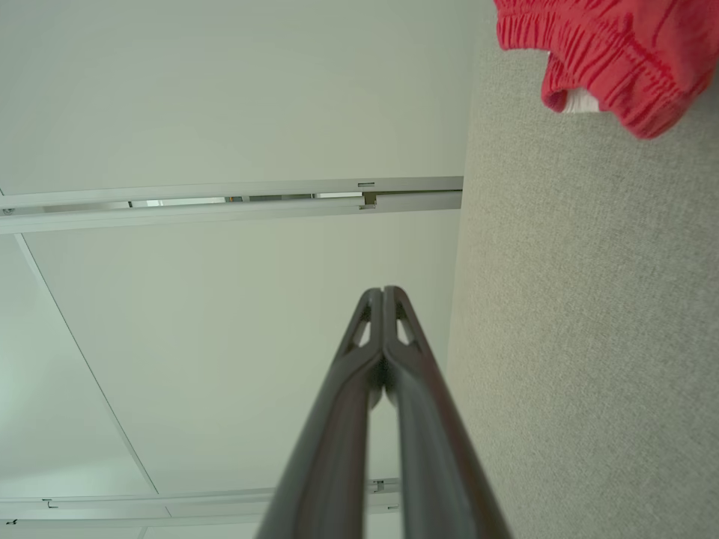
Which object lies further away from the lens, the bench at <641, 337> or the garment at <610, 46>?
the bench

Estimate how far from the lens the surface at <169, 410> is.
around 1.061 m

From the camera, how far is the surface at <534, 303>?
around 0.273 m

What's the distance from my viewpoint to the surface at <268, 102>?
around 0.696 m

Work out how far the surface at <288, 397> is from the camera's viewpoint.
around 1.056 m

How far back from the lens is the surface at <198, 477>?
around 1.215 m

is the surface at <106, 267> more distant from the lens than the surface at <150, 519>
(yes/no)
no

